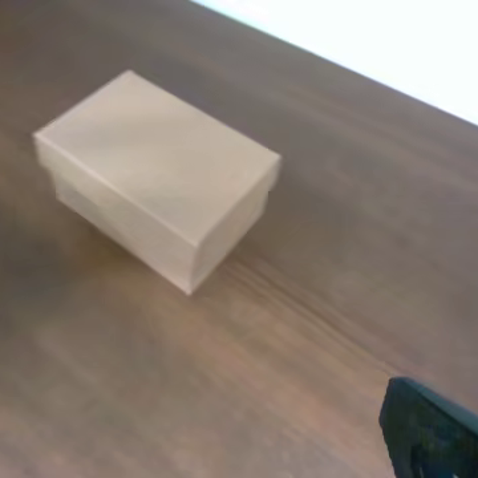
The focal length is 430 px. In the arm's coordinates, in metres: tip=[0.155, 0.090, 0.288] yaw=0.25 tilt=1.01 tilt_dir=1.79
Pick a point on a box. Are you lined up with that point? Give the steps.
Box: at (161, 174)
Going straight down, the gripper lands: below the image
Gap right in the image ~ -0.008 m
Gap up in the image ~ 0.239 m
Image right, in the arm's axes = (cos(yaw), sin(yaw)) = (cos(0.25), sin(0.25)) = (0.969, 0.247)
Image up, in the arm's axes = (-sin(yaw), cos(yaw)) = (-0.247, 0.969)
Move = gap right * image right + gap up * image up = -0.008 * (0.969, 0.247) + 0.239 * (-0.247, 0.969) = (-0.067, 0.230) m
Goal = tip + move = (0.155, 0.090) + (-0.067, 0.230) = (0.088, 0.320) m
Distance to move = sqrt((-0.067)**2 + 0.230**2) = 0.240 m
Lined up (within 0.02 m)? 0.240 >= 0.02, so no
